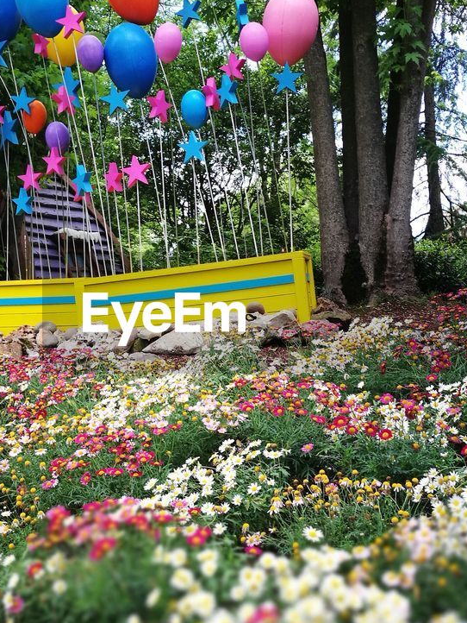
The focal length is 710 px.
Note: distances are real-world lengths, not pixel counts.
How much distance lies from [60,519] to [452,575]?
99 cm

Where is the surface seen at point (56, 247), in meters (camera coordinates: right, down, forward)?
(-2.99, -1.08, 11.74)

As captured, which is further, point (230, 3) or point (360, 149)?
point (230, 3)

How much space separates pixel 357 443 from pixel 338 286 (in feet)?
16.8

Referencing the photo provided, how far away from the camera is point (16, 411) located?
4.68m

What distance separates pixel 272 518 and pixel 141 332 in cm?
407

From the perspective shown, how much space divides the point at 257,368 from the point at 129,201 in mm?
14885

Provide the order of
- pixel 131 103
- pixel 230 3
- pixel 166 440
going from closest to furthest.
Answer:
pixel 166 440, pixel 230 3, pixel 131 103

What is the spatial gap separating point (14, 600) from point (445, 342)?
388 cm

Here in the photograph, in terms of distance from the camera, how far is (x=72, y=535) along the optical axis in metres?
1.83

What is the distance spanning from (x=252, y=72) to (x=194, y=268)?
10.3 meters

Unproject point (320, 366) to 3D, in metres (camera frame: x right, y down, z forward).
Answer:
(0.59, 0.37, 4.90)

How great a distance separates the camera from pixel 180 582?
149cm

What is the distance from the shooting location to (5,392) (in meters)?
5.16

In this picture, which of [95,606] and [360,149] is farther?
[360,149]

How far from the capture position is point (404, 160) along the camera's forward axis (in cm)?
841

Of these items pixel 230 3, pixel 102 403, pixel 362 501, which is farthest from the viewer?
pixel 230 3

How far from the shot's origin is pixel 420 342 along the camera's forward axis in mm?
5136

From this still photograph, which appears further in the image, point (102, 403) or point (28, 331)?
point (28, 331)

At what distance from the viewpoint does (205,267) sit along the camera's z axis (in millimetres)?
6994

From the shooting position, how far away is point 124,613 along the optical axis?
154cm

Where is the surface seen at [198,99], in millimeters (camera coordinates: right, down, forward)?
(-411, -2449, 8205)

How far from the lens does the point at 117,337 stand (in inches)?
286
